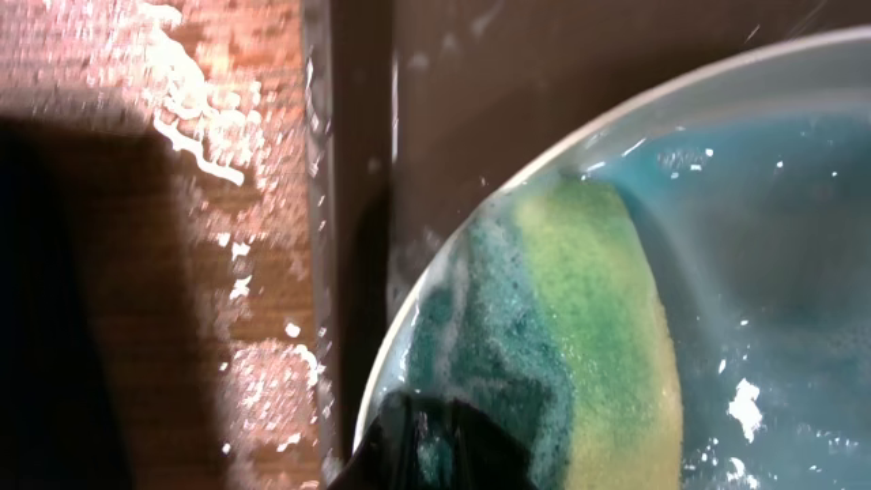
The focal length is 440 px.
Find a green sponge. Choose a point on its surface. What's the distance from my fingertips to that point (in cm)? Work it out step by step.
Where the fingertips would meet: pixel (431, 402), depth ≈ 9.5 cm
Green sponge: pixel (542, 342), depth ≈ 8.1 cm
Forward = object depth − fingertip depth = 8.1 − 9.5 = -1.4 cm
Right of the fingertips ≈ 2.0 cm
Down from the fingertips ≈ -1.6 cm
Straight-line distance = √(forward² + right² + down²) = √((-1.4)² + 2.0² + (-1.6)²) = 2.9 cm
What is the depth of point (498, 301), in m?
0.083
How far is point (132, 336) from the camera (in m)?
0.113
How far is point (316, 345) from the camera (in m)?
0.111
